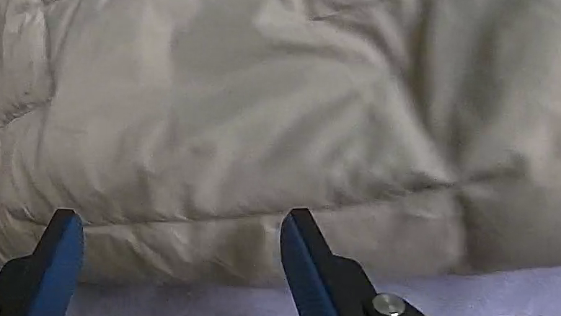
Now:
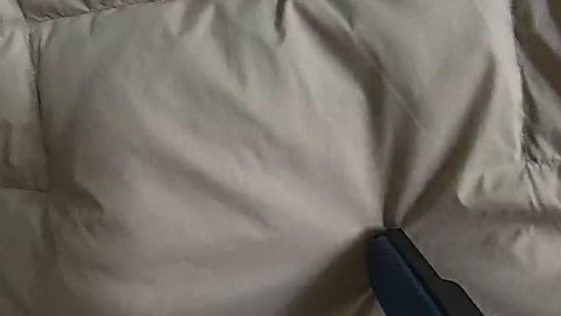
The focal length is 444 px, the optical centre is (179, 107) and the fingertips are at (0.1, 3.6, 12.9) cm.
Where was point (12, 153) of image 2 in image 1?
[34, 82]
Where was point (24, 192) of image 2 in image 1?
[39, 107]
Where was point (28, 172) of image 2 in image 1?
[41, 92]
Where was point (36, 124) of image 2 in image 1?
[46, 61]
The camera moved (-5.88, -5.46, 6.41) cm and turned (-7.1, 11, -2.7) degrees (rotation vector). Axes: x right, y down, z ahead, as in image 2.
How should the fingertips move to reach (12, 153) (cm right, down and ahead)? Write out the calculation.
In image 1: (34, 82)
Lens distortion: small
With the camera's turn undone = (34, 82) rotated by (7.1, -11, 2.7) degrees = (-69, 12)
Parallax in y = 12 − 153 = -141 px
Pixels from centre = 12 − 107 = -95 px
Depth = (focal length × move down − pixels from centre × move ahead) ÷ parallax = (444 × (-5.46) − (-95) × 6.41) ÷ (-141) = (-2424.24 − (-608.95)) ÷ (-141) = -1815.29 ÷ (-141) = 12.9 cm
Right of the camera ≈ -5.1 cm
Down from the camera ≈ 1.4 cm
Offset = (right, down, depth) − fingertips = (-5.1, 1.4, 12.9) − (0.1, 3.6, 12.9) = (-5.2, -2.2, 0.0) cm
Between the fingers? no
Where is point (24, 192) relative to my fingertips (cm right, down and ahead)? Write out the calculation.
In image 1: (39, 107)
Lens distortion: small
With the camera's turn undone = (39, 107) rotated by (7.1, -11, 2.7) degrees = (-62, 40)
Parallax in y = 40 − 192 = -152 px
Pixels from centre = 40 − 107 = -67 px
Depth = (focal length × move down − pixels from centre × move ahead) ÷ parallax = (444 × (-5.46) − (-67) × 6.41) ÷ (-152) = (-2424.24 − (-429.47)) ÷ (-152) = -1994.77 ÷ (-152) = 13.1 cm
Right of the camera ≈ -4.8 cm
Down from the camera ≈ 2.7 cm
Offset = (right, down, depth) − fingertips = (-4.8, 2.7, 13.1) − (0.1, 3.6, 12.9) = (-4.9, -0.9, 0.2) cm
Between the fingers? maybe
